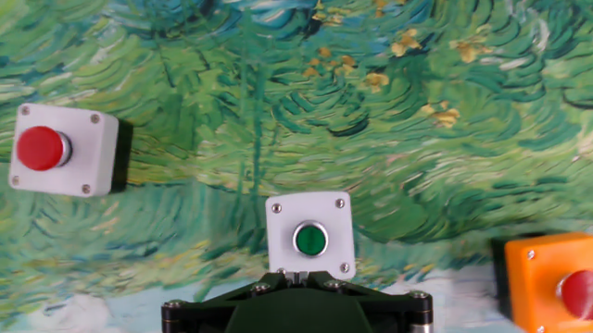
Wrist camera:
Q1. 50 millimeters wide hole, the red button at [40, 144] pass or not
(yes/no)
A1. Yes

